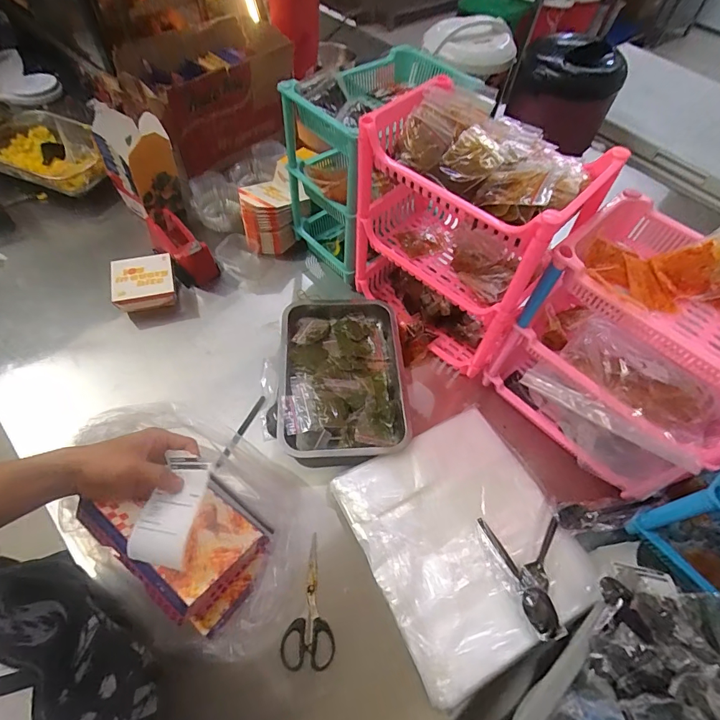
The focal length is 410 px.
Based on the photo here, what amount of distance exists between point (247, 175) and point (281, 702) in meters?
1.049

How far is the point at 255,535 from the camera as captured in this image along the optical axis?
1.626 ft

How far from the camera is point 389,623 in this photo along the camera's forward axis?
0.645 m

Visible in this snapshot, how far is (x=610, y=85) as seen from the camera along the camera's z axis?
1.016 metres

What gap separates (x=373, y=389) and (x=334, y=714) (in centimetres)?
48.2

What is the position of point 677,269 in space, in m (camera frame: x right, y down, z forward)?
(0.405, -0.116, 0.527)

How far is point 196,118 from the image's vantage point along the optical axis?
38.25 inches

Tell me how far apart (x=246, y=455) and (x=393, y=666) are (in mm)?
383

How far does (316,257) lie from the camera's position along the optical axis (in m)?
0.955

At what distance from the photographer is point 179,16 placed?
1080mm

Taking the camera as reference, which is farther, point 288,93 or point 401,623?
point 288,93

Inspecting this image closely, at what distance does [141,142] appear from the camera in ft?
2.761

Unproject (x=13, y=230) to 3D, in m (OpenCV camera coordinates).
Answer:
(-0.746, -0.280, 0.890)

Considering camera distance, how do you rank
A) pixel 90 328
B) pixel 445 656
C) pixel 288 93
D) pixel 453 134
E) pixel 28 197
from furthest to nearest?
pixel 28 197, pixel 90 328, pixel 288 93, pixel 453 134, pixel 445 656

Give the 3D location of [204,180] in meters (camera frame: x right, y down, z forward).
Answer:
(-0.383, -0.442, 1.020)

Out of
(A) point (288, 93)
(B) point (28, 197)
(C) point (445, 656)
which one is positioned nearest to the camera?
(C) point (445, 656)

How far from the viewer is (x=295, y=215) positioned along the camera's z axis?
88.8 centimetres

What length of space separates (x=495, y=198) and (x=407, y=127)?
199 millimetres

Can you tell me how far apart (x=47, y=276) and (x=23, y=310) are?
8.7 centimetres

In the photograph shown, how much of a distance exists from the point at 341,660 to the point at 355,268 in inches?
26.49

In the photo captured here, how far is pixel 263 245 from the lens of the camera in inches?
35.90

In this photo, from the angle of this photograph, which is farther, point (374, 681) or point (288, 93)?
point (288, 93)

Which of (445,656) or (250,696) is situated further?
(250,696)
